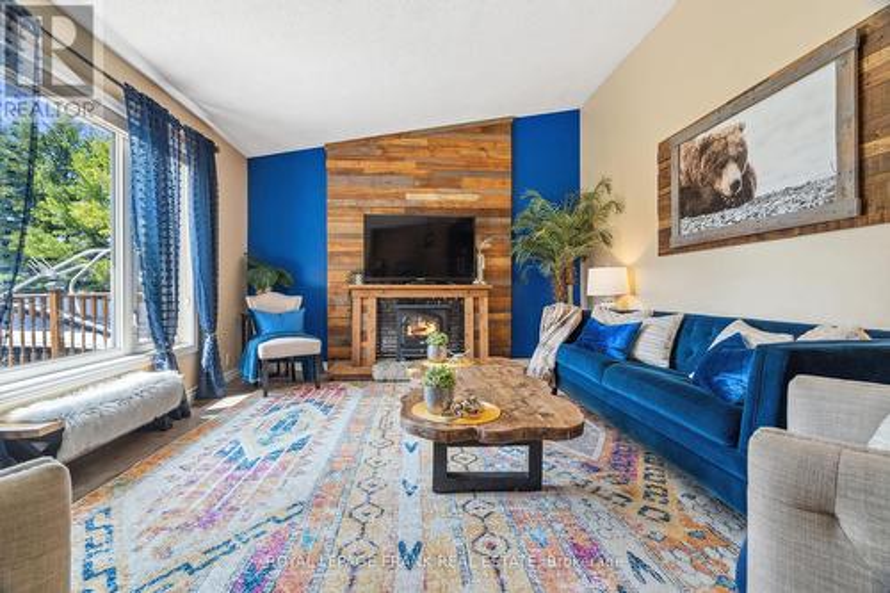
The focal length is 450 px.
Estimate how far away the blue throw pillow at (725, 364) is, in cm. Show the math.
Edges: (742, 335), (710, 393)
Actual size ≈ 30.4 cm
Apparent size = sqrt((742 - 710)^2 + (393 - 335)^2) = 66 px
Depth = focal length * actual size / apparent size = 450 * 30.4 / 66 = 207.3 cm
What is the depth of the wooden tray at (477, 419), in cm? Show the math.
Edges: (411, 413), (501, 414)
Actual size ≈ 39.5 cm
Apparent size = sqrt((501 - 411)^2 + (414 - 413)^2) = 90 px
Depth = focal length * actual size / apparent size = 450 * 39.5 / 90 = 197.5 cm
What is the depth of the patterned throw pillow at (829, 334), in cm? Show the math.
Edges: (796, 338), (871, 337)
Actual size ≈ 31.9 cm
Apparent size = sqrt((871 - 796)^2 + (338 - 337)^2) = 75 px
Depth = focal length * actual size / apparent size = 450 * 31.9 / 75 = 191.4 cm
